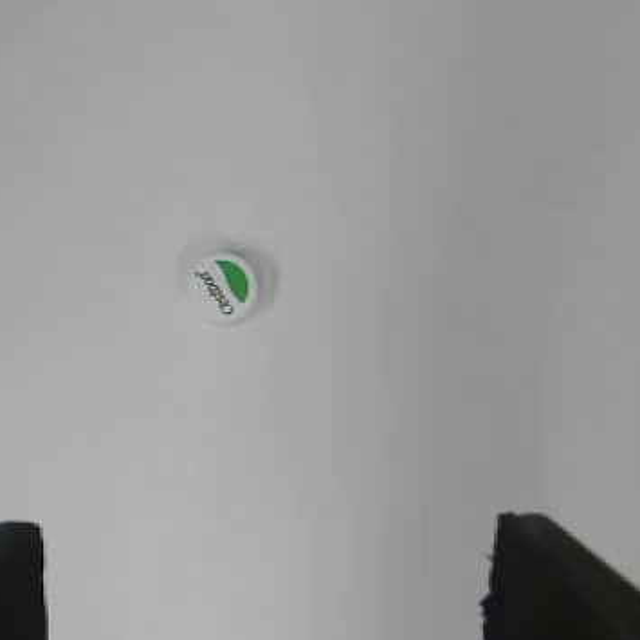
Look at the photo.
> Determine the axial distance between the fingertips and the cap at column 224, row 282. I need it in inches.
10.2 in.
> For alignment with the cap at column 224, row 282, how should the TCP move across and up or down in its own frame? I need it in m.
Left: 0.014 m / down: 0.035 m.
